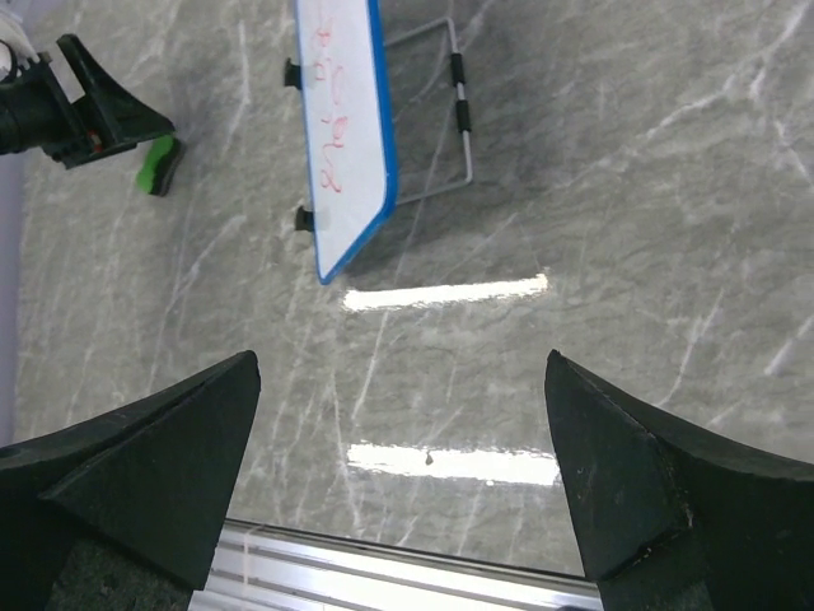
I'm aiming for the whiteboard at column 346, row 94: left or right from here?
left
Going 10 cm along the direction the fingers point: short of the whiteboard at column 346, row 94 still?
yes
